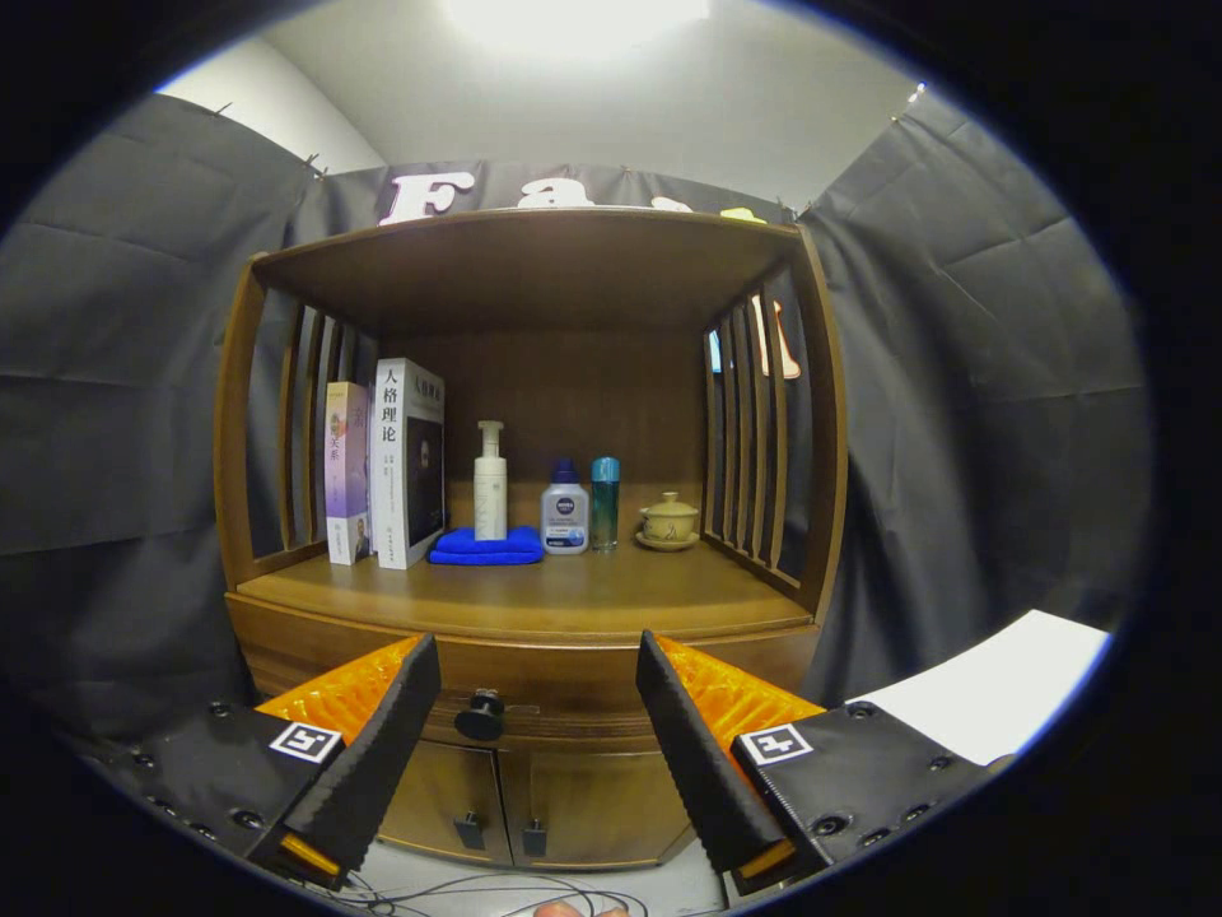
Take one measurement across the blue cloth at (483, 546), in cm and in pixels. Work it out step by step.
Physical span ~ 13.0 cm
Edges: (434, 547), (542, 545)
Span in pixels = sqrt((542 - 434)**2 + (547 - 545)**2) = 108 px
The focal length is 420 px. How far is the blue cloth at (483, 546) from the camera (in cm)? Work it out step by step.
Depth = focal length * physical span / span in pixels = 420 * 13.0 / 108 = 50.6 cm
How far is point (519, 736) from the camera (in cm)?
28.5
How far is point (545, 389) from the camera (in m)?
0.64
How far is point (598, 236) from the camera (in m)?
0.33
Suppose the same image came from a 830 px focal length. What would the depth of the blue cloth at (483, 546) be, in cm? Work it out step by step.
Depth = focal length * physical span / span in pixels = 830 * 13.0 / 108 = 99.9 cm
